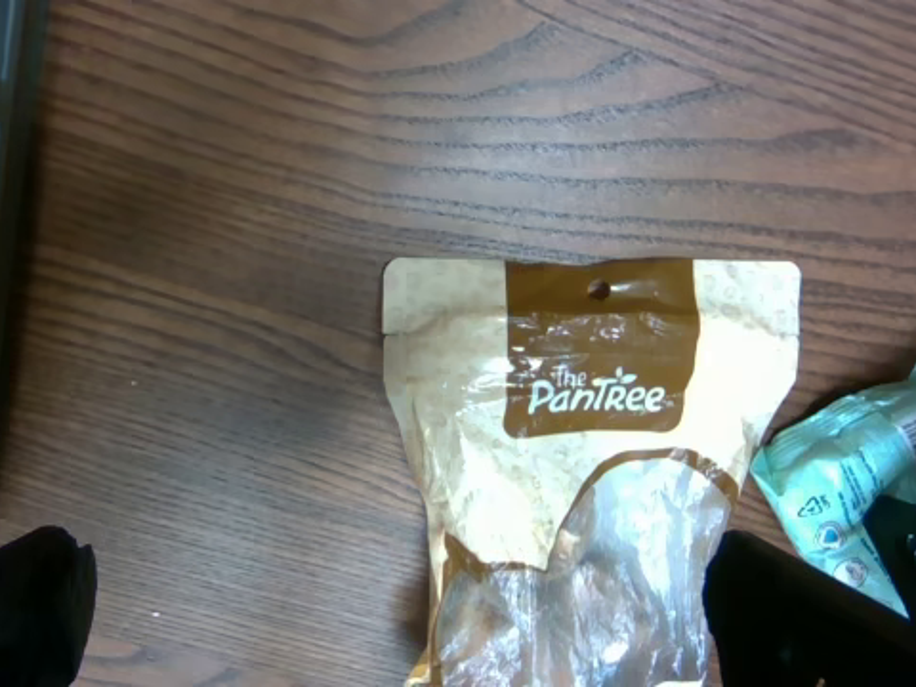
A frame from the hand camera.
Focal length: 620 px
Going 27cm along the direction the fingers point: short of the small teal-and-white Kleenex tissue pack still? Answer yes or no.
no

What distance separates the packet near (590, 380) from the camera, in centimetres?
Measured from the camera, the packet near (590, 380) is 22cm away.

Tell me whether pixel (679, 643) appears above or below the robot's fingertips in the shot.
In the shot, pixel (679, 643) is below the robot's fingertips.

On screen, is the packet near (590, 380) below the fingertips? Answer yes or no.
No.

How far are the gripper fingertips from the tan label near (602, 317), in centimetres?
Straight-line range from the fingertips to the tan label near (602, 317): 15cm.

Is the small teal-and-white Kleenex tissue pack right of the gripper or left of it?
With the gripper as reference, the small teal-and-white Kleenex tissue pack sits to the right.

